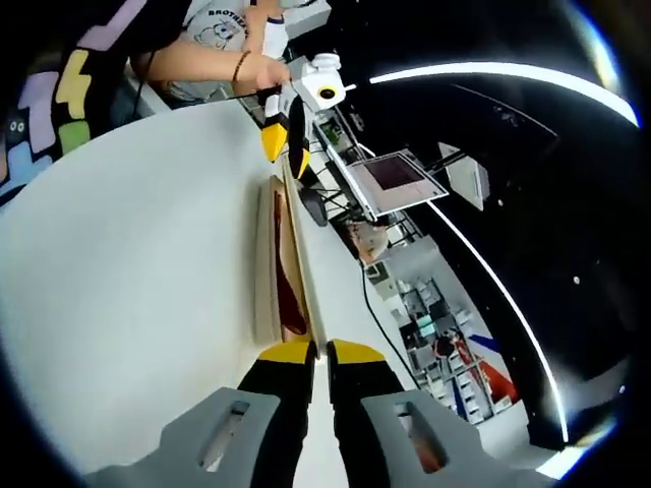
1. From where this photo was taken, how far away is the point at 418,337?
about 3.3 m
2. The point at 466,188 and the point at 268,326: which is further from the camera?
the point at 466,188
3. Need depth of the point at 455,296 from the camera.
about 4.0 m
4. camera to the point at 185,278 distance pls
about 0.1 m
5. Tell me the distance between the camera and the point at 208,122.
about 0.2 m
